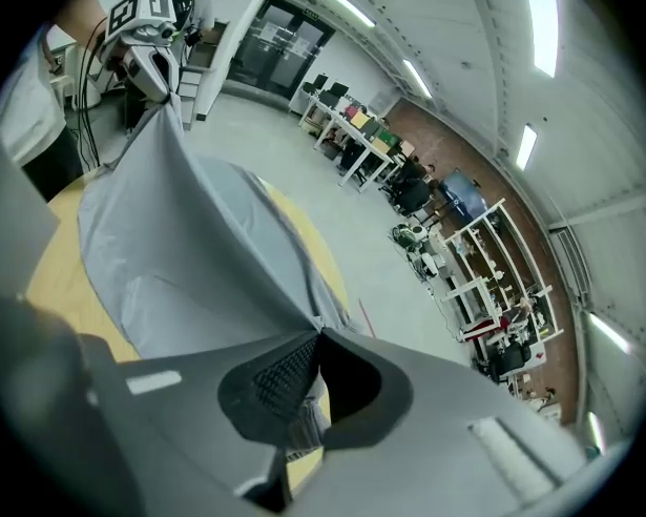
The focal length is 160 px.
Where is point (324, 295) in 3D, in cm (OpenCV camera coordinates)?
(0.2, 5.7, 23.8)

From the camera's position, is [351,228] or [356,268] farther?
[351,228]

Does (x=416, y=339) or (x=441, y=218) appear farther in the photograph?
(x=441, y=218)

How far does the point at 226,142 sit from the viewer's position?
146.4 cm

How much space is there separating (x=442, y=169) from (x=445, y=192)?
2.651 ft

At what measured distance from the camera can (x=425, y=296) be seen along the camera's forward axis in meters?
2.09

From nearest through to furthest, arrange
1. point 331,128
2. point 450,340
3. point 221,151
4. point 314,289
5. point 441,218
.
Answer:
point 314,289 → point 221,151 → point 450,340 → point 331,128 → point 441,218

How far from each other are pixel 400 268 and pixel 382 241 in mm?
455

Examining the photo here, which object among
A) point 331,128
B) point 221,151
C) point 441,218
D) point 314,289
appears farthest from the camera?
point 441,218

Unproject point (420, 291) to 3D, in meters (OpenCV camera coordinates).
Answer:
(1.415, 0.489, 2.073)

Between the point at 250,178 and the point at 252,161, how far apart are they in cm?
169.0

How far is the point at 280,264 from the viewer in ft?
0.78

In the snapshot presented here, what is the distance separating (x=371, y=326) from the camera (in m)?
1.27

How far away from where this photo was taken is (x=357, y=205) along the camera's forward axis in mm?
2314

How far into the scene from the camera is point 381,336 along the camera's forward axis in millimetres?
1265

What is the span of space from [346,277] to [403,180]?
291.2cm

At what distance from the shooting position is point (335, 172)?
2575 mm

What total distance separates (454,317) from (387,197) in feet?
9.75

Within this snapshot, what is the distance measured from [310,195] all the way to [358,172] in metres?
1.77

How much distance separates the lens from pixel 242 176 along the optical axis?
11.37 inches

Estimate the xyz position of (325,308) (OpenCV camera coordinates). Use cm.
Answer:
(0.3, 7.3, 22.7)

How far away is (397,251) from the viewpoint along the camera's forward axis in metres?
2.26

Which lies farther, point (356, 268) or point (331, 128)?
point (331, 128)
